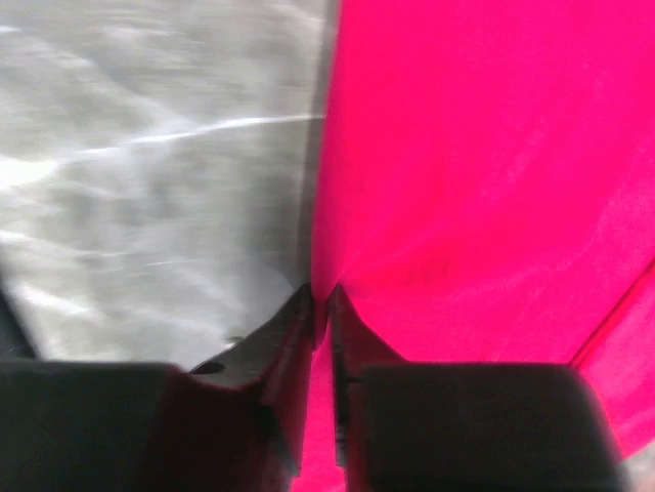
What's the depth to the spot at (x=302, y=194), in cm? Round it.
13 cm
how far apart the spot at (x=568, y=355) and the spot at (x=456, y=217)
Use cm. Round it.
10 cm
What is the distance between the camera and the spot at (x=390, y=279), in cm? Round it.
15 cm
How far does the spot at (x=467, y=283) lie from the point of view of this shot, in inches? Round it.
6 in
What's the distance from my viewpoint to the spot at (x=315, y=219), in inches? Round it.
5 in
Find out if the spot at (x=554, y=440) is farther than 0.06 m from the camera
no
